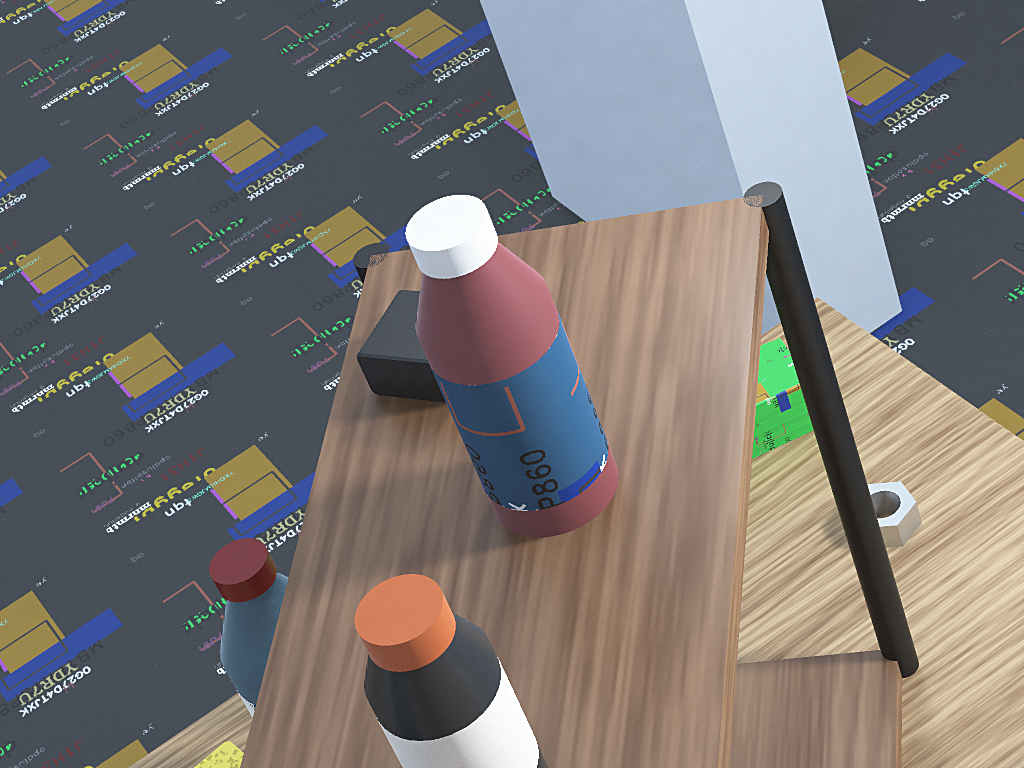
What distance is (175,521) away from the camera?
2780 millimetres

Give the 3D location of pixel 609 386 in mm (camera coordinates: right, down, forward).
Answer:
(39, 1, 966)

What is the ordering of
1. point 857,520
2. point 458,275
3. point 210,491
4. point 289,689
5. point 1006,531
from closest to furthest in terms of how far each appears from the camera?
point 458,275, point 289,689, point 857,520, point 1006,531, point 210,491

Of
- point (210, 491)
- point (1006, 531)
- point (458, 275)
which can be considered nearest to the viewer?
point (458, 275)

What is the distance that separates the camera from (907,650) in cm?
121.0

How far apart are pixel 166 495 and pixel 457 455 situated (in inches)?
74.69

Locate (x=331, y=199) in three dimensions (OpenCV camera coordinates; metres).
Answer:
(-0.237, -0.242, 3.158)

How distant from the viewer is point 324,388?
287.6 centimetres

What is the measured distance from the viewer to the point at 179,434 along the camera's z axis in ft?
9.497

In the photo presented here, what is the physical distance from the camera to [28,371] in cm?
308.1

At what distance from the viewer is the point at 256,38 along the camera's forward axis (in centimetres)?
351.4

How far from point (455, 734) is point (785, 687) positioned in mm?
473

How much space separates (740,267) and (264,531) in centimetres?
177.8

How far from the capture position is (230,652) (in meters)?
1.179

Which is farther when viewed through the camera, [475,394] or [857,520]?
[857,520]

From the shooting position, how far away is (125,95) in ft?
11.506

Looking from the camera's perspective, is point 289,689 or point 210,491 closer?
point 289,689

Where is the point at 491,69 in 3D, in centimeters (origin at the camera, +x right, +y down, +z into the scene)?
(-2.8, -42.7, 326.9)

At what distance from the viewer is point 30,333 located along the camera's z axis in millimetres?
3141

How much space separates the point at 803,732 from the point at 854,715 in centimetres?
2.7

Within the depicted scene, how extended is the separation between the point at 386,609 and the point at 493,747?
6.1cm

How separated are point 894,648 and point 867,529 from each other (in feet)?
0.285
